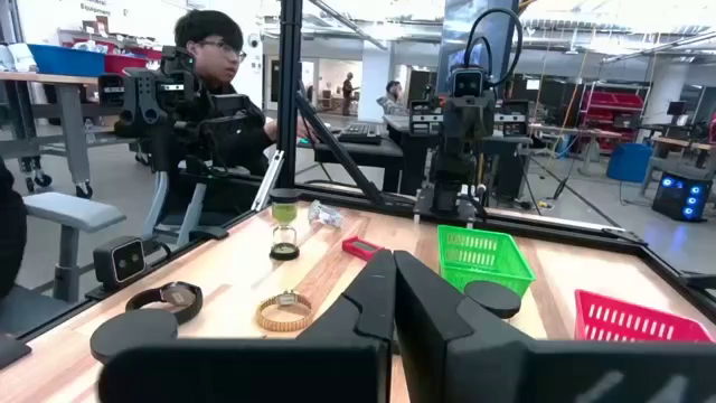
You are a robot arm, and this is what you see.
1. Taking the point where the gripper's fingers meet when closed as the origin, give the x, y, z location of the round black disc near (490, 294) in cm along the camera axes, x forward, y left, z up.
(19.5, -10.1, -5.8)
